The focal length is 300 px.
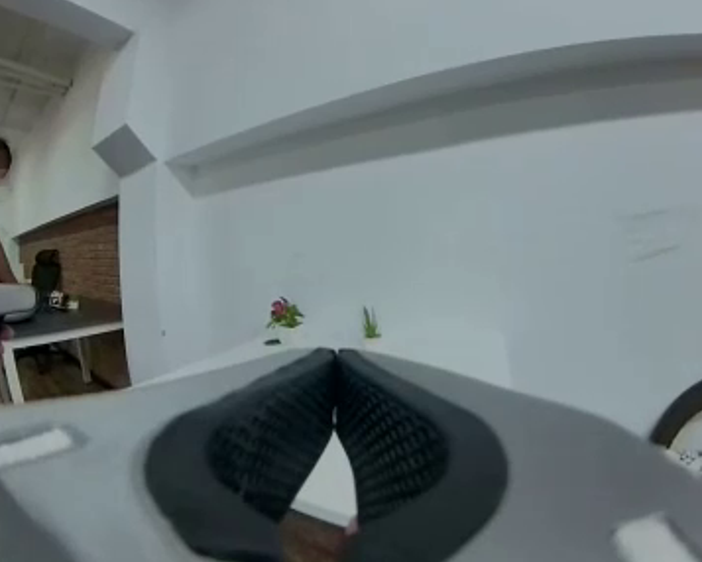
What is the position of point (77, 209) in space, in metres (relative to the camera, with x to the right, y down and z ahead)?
(-2.093, -0.423, 1.720)

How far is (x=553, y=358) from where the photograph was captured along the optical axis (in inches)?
30.30

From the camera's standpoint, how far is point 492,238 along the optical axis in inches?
30.87

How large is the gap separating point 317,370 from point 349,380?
1.2 cm

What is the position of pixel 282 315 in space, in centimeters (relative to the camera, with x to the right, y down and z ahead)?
(-22.3, 11.7, 97.6)

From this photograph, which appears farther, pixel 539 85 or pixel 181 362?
pixel 181 362

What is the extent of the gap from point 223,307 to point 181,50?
48.43 inches

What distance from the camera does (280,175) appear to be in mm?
1030

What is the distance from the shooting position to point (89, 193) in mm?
1591

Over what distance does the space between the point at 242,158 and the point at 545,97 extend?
1.108 m

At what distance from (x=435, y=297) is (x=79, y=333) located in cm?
167.4

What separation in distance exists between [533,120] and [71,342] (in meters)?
3.846

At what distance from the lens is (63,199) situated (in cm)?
188.0

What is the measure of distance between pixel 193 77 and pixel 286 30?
0.507m

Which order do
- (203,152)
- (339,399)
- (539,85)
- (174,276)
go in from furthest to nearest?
(174,276) > (203,152) > (539,85) > (339,399)

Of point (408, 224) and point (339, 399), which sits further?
point (408, 224)

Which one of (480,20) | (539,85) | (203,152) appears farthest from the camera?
(203,152)

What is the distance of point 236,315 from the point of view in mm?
1209

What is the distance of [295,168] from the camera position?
39.26 inches

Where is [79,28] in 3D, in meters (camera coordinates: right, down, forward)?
(-1.319, -1.108, 0.743)

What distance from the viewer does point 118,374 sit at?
1917 millimetres

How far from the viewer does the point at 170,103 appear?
1.041 metres

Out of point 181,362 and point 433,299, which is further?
point 181,362
